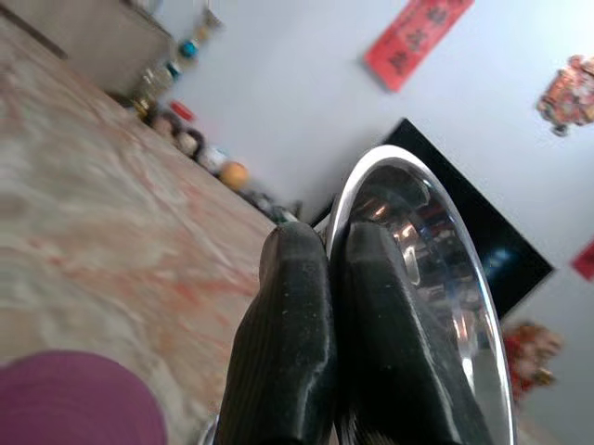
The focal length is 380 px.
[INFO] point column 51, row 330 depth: 265 millimeters
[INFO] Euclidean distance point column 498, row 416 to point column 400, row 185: 117 millimeters
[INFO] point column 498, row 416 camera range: 172 millimeters
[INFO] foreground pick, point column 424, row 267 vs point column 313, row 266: point column 313, row 266
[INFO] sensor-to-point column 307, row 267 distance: 73 millimeters
